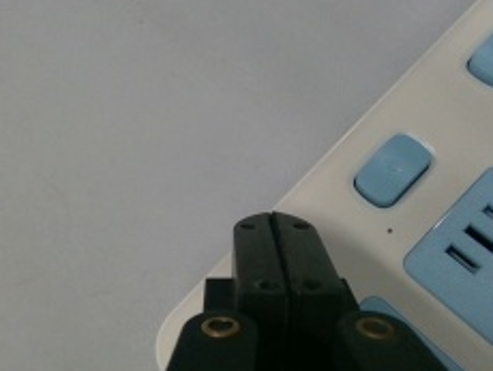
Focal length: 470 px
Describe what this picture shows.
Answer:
A dark gripper with its jaws together is over the corner of a white power strip with blue switches and sockets, lying on a plain pale grey surface.
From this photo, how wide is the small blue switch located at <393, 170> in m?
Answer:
0.012 meters
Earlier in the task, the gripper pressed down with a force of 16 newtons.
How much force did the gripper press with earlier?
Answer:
16 newtons
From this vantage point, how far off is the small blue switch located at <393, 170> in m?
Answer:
0.109 meters
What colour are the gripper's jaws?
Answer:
Black
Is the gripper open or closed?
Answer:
Closed
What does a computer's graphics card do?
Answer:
It processes and produces the images shown on the screen.
